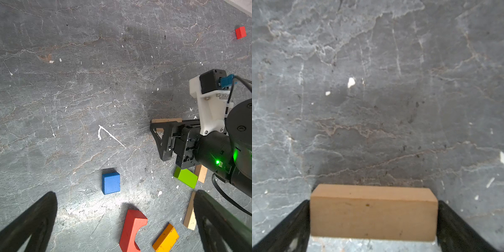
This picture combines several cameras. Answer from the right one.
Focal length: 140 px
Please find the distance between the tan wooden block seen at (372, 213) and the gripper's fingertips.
0.013 metres
